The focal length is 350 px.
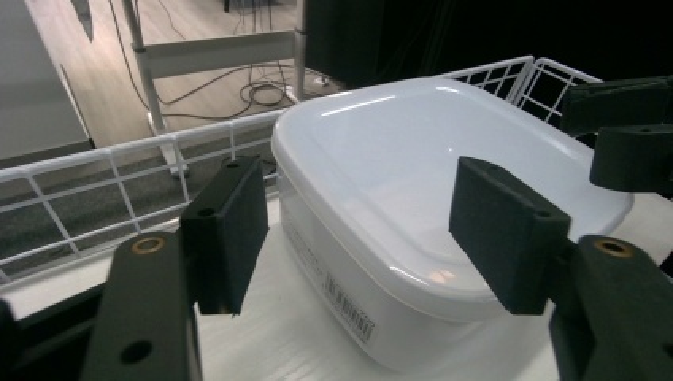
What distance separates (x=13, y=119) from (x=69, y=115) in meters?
0.154

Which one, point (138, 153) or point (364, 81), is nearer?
point (138, 153)

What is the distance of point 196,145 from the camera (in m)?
1.621

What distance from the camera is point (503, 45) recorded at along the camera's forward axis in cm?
110.3

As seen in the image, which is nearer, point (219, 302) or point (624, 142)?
point (219, 302)

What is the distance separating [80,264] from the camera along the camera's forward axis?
36.0 centimetres

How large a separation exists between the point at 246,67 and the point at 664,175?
2276 millimetres

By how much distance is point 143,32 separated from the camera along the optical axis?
215.1cm

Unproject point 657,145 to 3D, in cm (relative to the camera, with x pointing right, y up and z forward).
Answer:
(10.9, 1.5, 11.6)

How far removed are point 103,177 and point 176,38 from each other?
1209mm

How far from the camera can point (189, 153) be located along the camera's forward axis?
1.573 meters

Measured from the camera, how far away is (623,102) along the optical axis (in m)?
0.172

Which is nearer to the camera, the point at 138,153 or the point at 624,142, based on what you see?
the point at 624,142

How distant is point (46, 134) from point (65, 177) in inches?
6.61

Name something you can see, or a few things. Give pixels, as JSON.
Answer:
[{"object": "small label", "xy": [349, 299]}, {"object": "white container", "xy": [443, 197]}]

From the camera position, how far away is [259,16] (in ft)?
8.600

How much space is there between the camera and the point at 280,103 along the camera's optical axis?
188.3cm

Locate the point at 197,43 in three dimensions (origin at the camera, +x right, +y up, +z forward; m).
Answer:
(-0.570, 0.603, 1.404)
